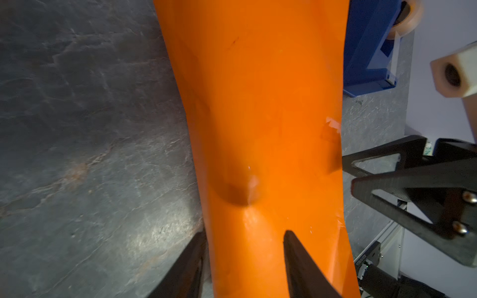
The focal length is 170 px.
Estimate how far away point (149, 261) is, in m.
0.162
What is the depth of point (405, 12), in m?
0.224
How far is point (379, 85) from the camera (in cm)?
24.5
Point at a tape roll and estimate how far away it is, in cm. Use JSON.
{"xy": [410, 18], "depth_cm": 22.2}
